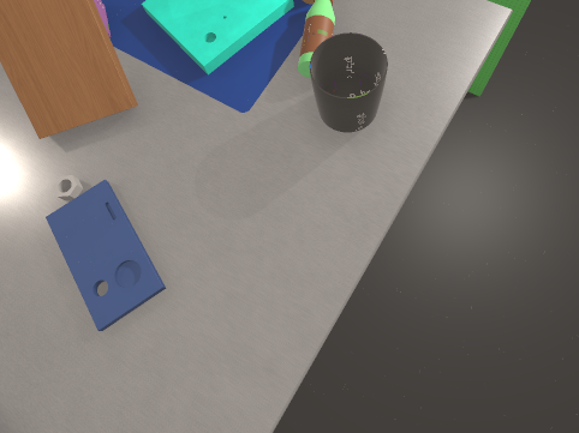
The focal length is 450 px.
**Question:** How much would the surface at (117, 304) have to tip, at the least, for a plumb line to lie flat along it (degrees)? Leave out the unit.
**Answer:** 90

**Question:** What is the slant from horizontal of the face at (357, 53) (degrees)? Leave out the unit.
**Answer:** 88

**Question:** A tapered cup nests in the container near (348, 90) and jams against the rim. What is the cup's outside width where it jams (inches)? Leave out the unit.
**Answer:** 4

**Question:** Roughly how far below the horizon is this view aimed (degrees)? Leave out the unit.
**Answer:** 72

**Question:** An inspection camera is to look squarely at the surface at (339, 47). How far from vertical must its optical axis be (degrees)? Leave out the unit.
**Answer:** 88

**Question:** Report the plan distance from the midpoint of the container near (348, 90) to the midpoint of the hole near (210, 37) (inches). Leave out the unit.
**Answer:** 10

